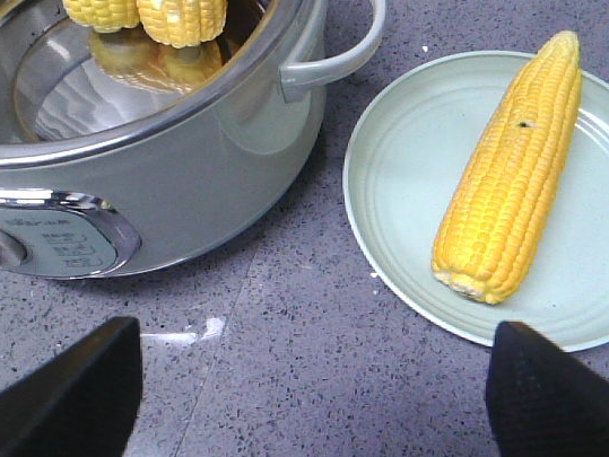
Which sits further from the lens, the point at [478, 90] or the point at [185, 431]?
the point at [478, 90]
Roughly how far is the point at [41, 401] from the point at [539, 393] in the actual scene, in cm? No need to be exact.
about 8 cm
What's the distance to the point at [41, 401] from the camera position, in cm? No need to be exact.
about 8 cm
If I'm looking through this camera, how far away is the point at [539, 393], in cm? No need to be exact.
about 10 cm
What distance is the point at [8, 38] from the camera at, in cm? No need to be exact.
about 36 cm
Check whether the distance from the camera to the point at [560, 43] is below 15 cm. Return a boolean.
false
